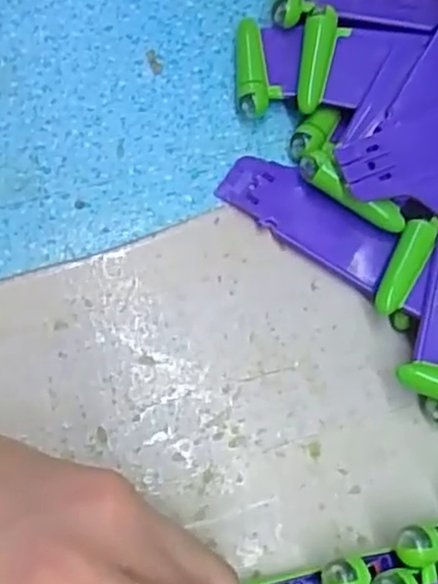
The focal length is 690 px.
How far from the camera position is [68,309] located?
0.250 metres

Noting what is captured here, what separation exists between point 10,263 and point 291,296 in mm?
105

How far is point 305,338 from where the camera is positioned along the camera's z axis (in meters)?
0.255

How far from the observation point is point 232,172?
0.883 feet

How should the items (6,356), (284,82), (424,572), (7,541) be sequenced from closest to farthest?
(7,541), (424,572), (6,356), (284,82)

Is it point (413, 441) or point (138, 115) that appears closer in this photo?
point (413, 441)

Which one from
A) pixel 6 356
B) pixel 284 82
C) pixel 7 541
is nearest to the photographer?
pixel 7 541

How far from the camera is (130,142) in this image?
27.2 centimetres

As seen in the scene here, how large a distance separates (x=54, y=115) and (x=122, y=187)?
41 mm

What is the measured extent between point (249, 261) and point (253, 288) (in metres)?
0.011

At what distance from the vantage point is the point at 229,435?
243mm

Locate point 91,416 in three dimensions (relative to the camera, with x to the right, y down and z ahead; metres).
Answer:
(-0.044, 0.043, 0.241)

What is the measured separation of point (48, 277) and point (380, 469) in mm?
137

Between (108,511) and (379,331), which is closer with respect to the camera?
(108,511)

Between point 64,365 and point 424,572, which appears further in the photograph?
point 64,365

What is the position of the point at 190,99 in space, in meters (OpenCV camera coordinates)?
(-0.012, -0.078, 0.279)

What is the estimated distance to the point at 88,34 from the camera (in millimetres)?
283

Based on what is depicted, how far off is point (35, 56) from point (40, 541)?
193 mm

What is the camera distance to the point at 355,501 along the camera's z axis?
24.0 centimetres

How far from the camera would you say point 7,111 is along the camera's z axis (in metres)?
0.272

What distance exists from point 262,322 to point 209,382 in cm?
3.0

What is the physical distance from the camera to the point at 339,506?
239 millimetres

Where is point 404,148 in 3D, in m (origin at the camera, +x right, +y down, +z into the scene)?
(0.067, -0.052, 0.250)
